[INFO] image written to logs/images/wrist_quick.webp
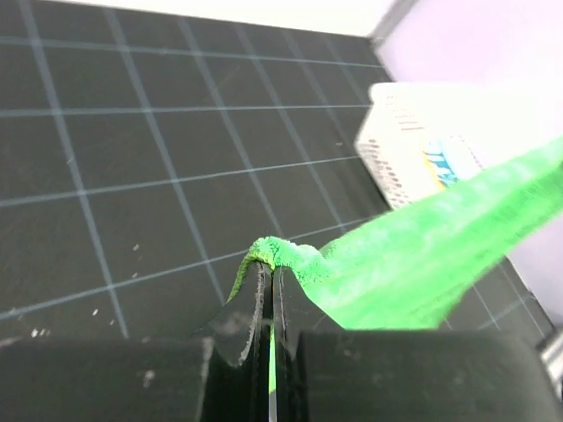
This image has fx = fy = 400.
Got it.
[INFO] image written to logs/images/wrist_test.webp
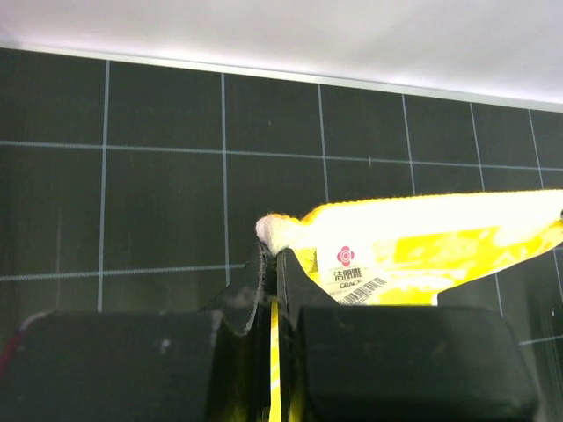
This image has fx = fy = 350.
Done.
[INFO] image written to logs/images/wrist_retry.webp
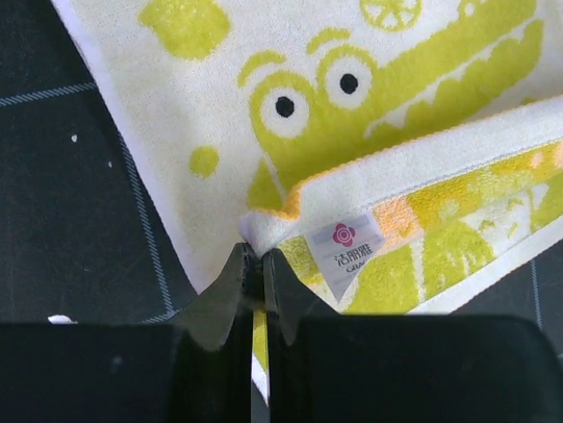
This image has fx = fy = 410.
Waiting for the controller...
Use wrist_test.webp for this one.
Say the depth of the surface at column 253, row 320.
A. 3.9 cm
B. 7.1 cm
B. 7.1 cm
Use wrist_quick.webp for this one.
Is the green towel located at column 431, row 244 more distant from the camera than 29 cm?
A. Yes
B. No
B. No
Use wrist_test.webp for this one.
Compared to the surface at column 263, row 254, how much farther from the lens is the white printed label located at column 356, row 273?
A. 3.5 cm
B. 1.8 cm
A. 3.5 cm
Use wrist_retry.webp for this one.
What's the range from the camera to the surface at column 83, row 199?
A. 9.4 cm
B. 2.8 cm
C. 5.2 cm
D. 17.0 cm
D. 17.0 cm
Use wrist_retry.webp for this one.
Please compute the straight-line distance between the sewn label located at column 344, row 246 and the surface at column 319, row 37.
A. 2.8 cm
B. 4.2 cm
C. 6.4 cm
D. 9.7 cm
D. 9.7 cm
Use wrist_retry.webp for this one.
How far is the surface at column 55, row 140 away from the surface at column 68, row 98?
1.8 cm
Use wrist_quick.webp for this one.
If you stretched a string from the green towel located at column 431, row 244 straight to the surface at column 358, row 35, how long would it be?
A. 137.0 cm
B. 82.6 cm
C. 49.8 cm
B. 82.6 cm
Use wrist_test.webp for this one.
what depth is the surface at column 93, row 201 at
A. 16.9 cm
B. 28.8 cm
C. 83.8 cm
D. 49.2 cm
B. 28.8 cm
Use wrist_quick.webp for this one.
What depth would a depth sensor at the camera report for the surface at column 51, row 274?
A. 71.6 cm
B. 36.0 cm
B. 36.0 cm
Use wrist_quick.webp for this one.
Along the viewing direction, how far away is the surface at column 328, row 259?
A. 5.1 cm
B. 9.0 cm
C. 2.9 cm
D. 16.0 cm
D. 16.0 cm
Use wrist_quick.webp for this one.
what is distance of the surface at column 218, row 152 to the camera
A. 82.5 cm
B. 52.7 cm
B. 52.7 cm
